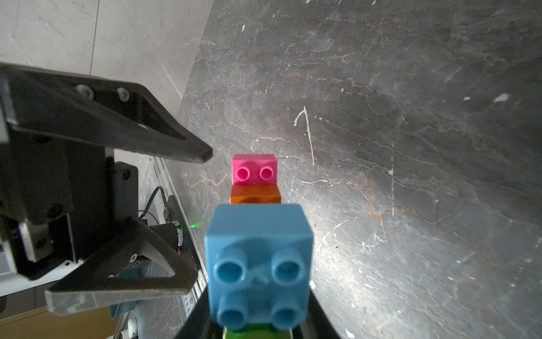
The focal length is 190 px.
[INFO] pixel (212,229) / the blue brick at (258,258) distance: 0.7 inches
[INFO] pixel (440,25) / pixel (367,261) distance: 7.7 inches
[INFO] pixel (236,25) / pixel (244,131) distance: 7.4 inches
[INFO] pixel (314,97) / pixel (74,232) distance: 9.7 inches
